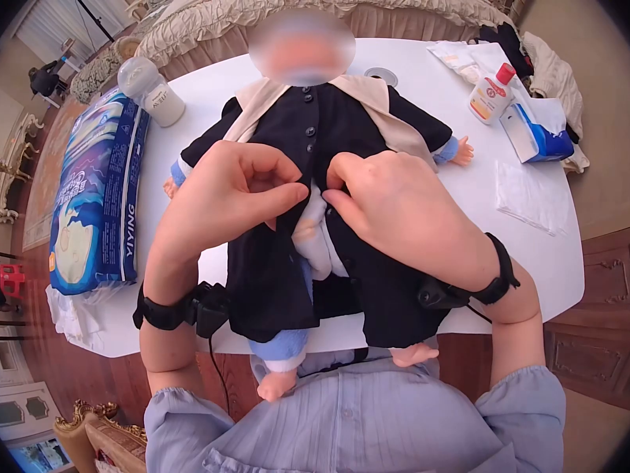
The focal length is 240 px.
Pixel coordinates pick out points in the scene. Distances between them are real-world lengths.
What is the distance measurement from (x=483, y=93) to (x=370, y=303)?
374 millimetres

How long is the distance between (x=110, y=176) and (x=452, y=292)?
46.5 centimetres

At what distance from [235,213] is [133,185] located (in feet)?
1.023

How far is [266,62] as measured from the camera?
24.8cm

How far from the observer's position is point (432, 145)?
0.879 feet

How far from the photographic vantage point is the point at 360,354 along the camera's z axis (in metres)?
0.350

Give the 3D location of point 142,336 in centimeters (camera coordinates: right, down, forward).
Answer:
(-19.6, 11.3, 20.3)

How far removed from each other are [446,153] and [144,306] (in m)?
0.387

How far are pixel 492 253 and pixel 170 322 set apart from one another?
0.283m

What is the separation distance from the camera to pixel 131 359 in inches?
11.40

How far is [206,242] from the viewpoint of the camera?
150mm

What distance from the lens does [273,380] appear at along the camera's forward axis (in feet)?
0.766

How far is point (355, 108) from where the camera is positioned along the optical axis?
0.233m

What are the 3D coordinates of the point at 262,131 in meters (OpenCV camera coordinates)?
(-0.057, -0.114, 0.241)

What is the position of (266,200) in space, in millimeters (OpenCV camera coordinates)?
(-34, -25, 163)

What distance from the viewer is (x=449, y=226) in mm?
142

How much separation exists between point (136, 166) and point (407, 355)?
50.4 centimetres

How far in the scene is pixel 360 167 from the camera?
0.153 meters
